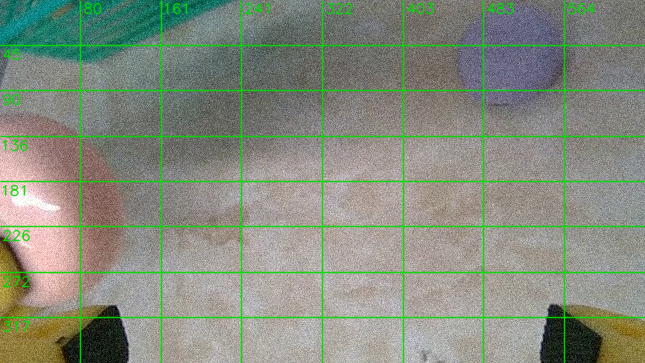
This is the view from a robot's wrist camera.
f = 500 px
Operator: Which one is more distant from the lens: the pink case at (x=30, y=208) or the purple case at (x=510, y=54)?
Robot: purple case
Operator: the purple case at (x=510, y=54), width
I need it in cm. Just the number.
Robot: 4.9
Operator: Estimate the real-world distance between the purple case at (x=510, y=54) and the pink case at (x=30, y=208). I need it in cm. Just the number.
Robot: 19.6
